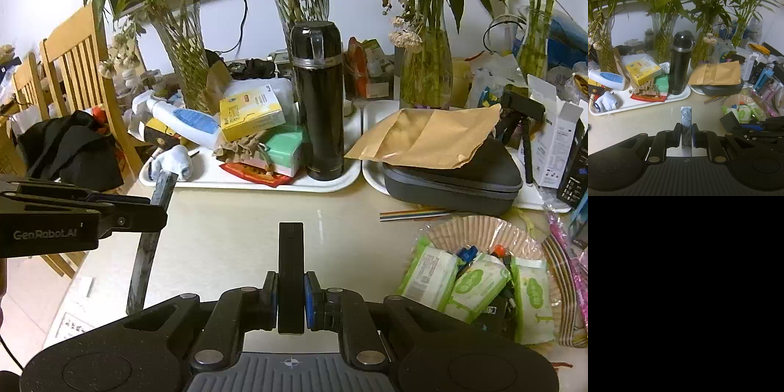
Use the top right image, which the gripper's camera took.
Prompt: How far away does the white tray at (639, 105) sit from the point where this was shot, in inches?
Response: The camera is 14.8in from the white tray at (639, 105).

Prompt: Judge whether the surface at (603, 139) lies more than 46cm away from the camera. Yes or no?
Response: No

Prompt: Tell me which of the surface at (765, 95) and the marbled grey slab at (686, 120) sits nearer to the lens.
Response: That would be the marbled grey slab at (686, 120).

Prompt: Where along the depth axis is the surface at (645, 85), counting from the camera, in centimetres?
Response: Estimated at 35.8cm.

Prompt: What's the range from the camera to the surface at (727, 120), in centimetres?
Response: Estimated at 21.5cm.

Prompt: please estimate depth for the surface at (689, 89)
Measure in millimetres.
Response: About 474mm from the camera.

